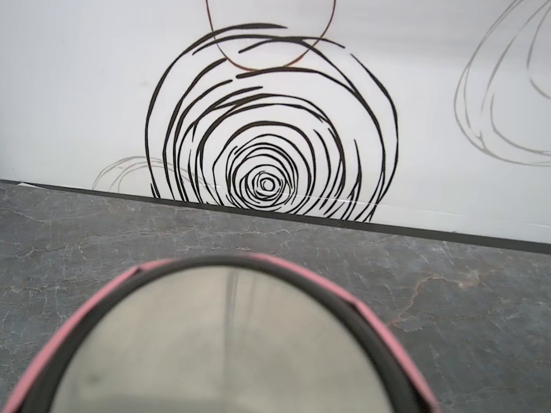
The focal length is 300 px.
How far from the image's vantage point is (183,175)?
40.8 centimetres

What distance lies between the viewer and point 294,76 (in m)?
0.342

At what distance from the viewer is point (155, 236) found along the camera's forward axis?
0.345 metres

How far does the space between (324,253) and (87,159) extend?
341mm

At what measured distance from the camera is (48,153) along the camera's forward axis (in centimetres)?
39.1

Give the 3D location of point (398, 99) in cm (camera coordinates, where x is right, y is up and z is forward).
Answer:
(12.4, 10.4, 35.6)

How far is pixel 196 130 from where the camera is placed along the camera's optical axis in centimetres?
37.5

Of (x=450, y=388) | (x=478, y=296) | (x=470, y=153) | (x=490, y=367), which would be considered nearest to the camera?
(x=450, y=388)

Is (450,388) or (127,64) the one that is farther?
(127,64)

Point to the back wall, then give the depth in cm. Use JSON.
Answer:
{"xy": [70, 92], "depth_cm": 34.5}

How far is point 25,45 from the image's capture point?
315 mm

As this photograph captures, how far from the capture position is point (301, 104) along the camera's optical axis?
359 millimetres

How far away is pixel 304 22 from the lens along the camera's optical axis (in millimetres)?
313

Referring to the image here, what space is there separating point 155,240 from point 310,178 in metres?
0.210

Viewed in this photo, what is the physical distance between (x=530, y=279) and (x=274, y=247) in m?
0.274

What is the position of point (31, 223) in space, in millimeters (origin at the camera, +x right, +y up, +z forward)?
(-305, -19, 331)

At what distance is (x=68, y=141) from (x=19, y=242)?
0.474ft

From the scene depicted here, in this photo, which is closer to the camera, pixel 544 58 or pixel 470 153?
pixel 544 58

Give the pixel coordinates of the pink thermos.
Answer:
[226,375]
